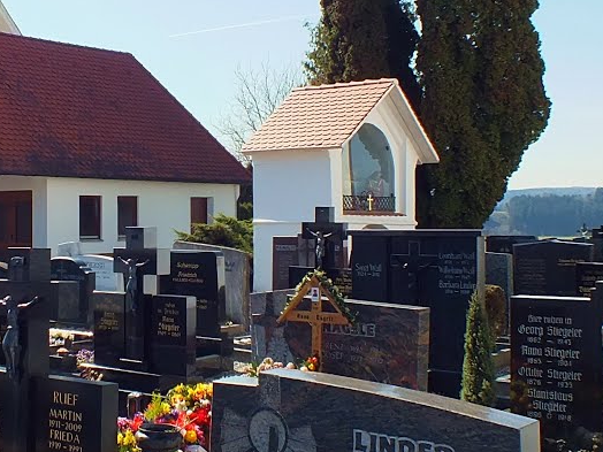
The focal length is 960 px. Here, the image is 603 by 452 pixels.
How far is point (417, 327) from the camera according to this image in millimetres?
8835

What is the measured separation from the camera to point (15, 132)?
75.8ft

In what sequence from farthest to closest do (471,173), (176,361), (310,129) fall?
(471,173)
(310,129)
(176,361)

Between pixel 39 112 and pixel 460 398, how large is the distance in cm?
1861

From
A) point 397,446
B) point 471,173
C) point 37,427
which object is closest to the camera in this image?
point 397,446

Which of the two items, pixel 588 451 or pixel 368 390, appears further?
pixel 588 451

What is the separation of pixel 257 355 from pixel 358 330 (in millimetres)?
2651

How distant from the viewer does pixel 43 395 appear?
600 centimetres

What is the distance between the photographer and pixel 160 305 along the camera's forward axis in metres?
11.0

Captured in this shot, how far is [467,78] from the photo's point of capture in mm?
28971

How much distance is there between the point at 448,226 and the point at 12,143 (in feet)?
42.4

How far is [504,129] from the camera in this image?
2947 centimetres

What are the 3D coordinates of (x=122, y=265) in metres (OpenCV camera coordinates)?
(-2.22, 0.49, 11.76)

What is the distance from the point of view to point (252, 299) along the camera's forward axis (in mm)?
11881

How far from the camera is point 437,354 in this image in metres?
11.0

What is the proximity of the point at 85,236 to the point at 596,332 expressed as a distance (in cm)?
1880

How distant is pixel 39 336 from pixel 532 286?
457 inches

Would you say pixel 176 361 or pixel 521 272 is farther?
pixel 521 272

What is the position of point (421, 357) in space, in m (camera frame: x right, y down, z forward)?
(1.07, 1.18, 8.84)

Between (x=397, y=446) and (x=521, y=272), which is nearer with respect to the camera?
(x=397, y=446)

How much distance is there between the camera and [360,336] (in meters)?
9.05

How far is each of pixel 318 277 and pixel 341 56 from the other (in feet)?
70.9

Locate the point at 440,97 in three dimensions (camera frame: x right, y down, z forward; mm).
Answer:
(4026, -3785, 28768)
